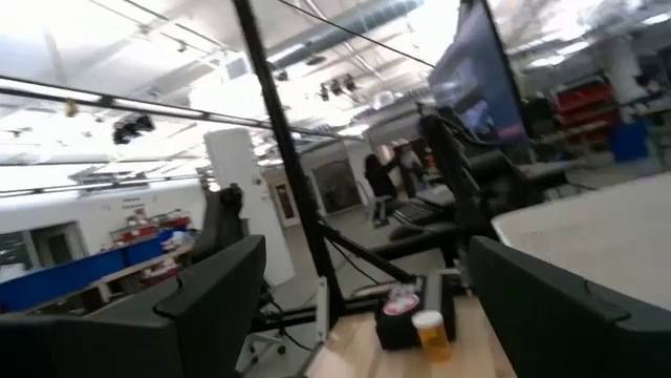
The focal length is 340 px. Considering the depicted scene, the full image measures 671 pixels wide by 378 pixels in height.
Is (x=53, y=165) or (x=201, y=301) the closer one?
(x=201, y=301)

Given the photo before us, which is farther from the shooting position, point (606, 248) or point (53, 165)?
point (53, 165)

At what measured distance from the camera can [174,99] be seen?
14.970 ft

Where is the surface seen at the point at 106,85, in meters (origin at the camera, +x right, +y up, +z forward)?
(-2.599, 1.196, 3.812)

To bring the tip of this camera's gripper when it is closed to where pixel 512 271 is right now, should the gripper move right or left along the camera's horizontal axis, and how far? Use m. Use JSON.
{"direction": "right", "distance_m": 0.033}

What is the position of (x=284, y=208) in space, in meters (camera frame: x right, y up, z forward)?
(-0.835, -0.270, 5.502)

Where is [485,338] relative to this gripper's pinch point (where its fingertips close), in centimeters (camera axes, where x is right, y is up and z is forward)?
(23.4, -22.2, 44.5)

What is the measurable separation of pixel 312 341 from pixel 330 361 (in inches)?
8.49

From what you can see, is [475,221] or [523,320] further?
[475,221]

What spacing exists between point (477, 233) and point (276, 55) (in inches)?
143.26

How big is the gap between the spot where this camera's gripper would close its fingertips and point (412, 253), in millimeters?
1131

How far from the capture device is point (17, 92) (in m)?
2.73

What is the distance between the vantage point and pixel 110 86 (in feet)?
12.64

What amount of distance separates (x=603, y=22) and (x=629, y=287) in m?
5.59

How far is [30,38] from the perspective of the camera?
2893 millimetres

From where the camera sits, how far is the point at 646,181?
34.9cm

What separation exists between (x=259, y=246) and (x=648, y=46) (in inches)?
252.10

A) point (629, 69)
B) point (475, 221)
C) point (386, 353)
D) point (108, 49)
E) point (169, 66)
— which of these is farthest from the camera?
point (629, 69)

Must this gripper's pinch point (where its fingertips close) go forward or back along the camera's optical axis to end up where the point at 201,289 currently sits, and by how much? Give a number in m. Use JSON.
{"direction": "back", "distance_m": 0.040}

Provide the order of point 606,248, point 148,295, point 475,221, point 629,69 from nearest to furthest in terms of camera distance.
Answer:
1. point 148,295
2. point 606,248
3. point 475,221
4. point 629,69

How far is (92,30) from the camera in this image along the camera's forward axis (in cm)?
307.9

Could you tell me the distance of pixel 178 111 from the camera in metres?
4.46

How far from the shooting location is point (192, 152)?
18.379 feet

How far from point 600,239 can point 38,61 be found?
4.32 metres

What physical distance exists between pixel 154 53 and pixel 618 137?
6.14 m

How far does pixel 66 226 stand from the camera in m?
4.95

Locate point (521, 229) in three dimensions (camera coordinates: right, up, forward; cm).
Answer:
(20.5, -4.2, 37.5)
